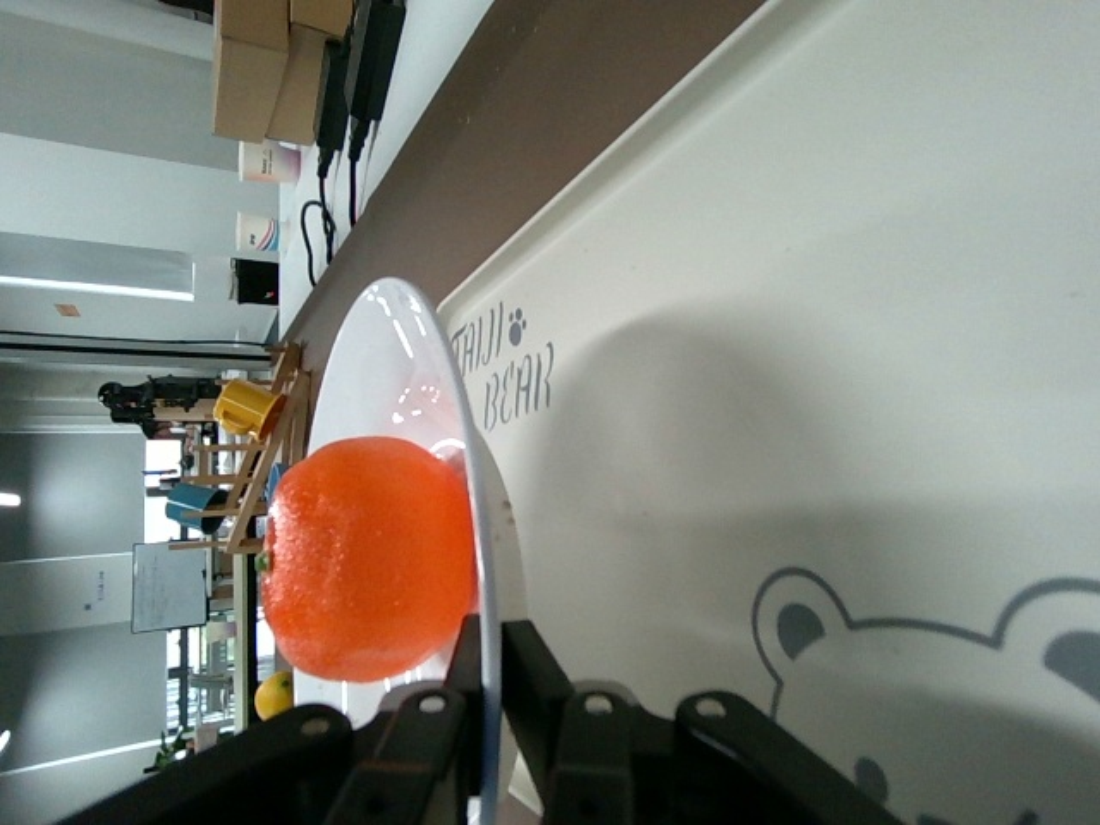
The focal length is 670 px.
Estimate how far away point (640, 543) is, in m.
0.237
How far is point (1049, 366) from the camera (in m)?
0.126
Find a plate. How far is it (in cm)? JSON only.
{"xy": [391, 382], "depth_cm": 25.0}
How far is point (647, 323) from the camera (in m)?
0.237
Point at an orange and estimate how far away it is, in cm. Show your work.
Location: (368, 580)
Endpoints: (368, 437), (368, 679)
Apparent size = 679 - 437 = 242 px
Actual size ≈ 6.9 cm
Depth = focal length · actual size / apparent size = 670 · 6.9 / 242 = 19.1 cm
